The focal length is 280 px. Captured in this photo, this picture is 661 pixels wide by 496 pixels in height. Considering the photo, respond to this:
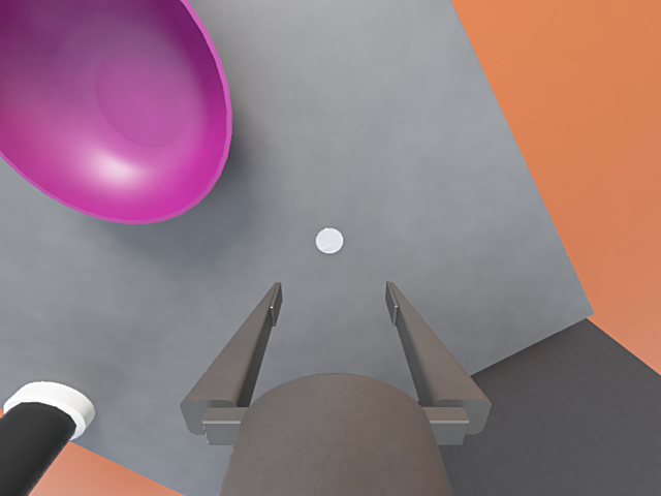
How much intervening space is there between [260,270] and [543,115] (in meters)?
1.24

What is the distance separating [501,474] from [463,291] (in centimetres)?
22.3

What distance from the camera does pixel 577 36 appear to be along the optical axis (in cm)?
91.9

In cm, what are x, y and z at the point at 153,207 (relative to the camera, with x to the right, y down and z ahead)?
(-13.5, -3.1, 21.2)

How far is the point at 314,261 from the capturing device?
0.28 metres

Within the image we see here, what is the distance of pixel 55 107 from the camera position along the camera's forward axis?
20.0 cm

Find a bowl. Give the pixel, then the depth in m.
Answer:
(113, 104), 0.209 m

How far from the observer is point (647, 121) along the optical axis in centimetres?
103.9

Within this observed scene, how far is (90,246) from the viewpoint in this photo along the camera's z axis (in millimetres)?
263

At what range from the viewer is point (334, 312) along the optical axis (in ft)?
1.00

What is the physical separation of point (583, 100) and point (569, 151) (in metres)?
0.17

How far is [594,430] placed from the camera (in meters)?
0.30

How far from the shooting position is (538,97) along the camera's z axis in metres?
0.99

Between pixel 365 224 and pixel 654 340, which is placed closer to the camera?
pixel 365 224

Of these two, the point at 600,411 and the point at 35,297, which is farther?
the point at 600,411

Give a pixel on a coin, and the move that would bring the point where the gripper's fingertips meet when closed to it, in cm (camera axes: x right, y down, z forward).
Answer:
[329,240], offset (-0.3, -3.5, 8.4)

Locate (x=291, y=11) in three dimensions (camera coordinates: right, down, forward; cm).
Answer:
(-2.7, -16.3, 19.1)

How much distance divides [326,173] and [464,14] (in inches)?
40.57
